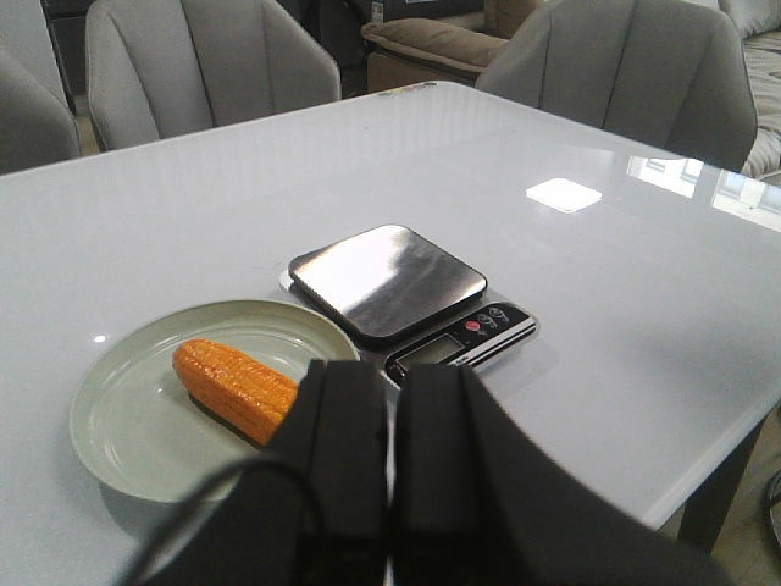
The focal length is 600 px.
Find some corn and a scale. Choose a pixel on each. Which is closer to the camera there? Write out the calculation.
Corn: at (250, 396), depth ~ 38.9 cm
Scale: at (413, 305), depth ~ 48.9 cm
Comparison: 38.9 < 48.9
Answer: corn
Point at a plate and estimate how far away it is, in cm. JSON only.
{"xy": [139, 434], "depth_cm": 40.6}
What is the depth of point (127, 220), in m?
0.674
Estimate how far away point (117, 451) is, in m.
0.393
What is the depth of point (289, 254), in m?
0.620
